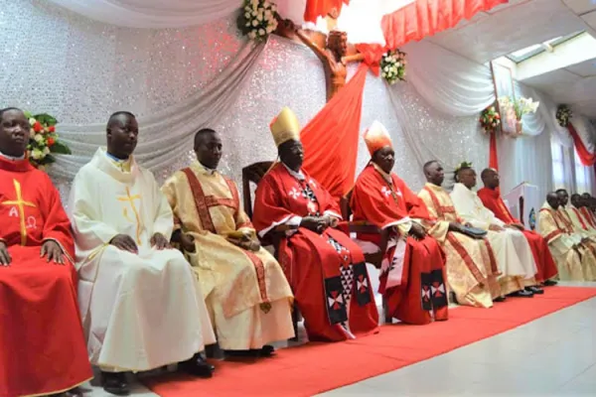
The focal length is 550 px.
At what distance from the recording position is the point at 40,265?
8.79ft

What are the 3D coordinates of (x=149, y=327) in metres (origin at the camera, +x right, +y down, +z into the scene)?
(-0.76, 0.66, 2.81)

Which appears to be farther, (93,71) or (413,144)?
(413,144)

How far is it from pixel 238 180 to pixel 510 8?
4325 mm

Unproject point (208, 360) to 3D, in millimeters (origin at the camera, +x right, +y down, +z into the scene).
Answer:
(-556, 1005, 3410)

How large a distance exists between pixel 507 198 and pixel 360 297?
499 centimetres

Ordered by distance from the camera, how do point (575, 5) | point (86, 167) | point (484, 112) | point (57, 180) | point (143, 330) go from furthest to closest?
point (484, 112) > point (575, 5) > point (57, 180) > point (86, 167) > point (143, 330)

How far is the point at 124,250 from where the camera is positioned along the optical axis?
294 centimetres

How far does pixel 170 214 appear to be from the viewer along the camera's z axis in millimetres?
3469

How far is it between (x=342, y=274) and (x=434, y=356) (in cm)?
97

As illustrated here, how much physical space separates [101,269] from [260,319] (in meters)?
1.05

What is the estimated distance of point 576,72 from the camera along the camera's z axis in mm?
9836

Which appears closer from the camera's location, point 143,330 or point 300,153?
point 143,330

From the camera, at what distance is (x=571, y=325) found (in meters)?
4.29

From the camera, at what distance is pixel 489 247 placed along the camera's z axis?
5617 mm

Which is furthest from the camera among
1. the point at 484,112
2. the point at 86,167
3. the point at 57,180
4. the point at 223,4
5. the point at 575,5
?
the point at 484,112

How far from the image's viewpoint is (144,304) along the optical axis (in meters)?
2.81

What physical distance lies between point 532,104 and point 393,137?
3.49 metres

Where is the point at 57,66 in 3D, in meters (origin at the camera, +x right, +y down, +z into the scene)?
(-1.75, -0.96, 4.01)

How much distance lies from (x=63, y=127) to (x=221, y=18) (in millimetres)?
1912

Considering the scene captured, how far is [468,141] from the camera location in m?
8.59

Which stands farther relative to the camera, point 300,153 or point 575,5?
point 575,5

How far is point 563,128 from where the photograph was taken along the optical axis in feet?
37.4
